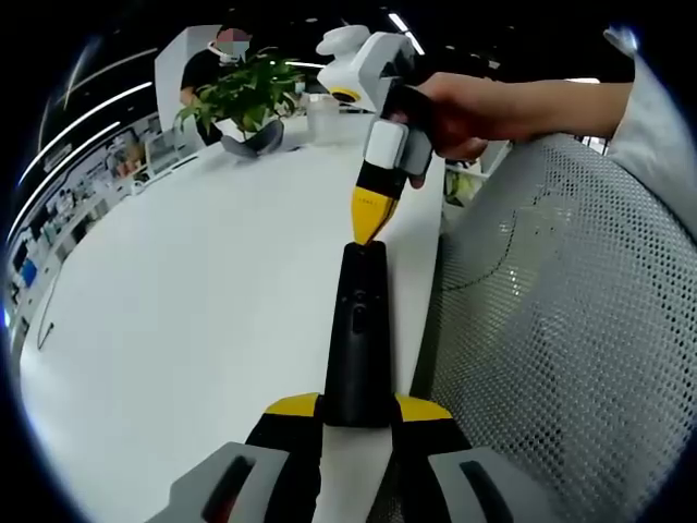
<question>Of the two, the point at 524,337 and the point at 170,240, which one is farther back?</question>
<answer>point at 170,240</answer>
<question>Which is closer: the black remote at 356,327, the point at 305,178?</question>
<answer>black remote at 356,327</answer>
<question>The point at 452,353 — depth? [cm] Round it. Number only.</question>
<answer>15</answer>
<question>Let me know whether the point at 406,158 is farther from the camera than 6.3 centimetres.</question>
<answer>Yes.</answer>
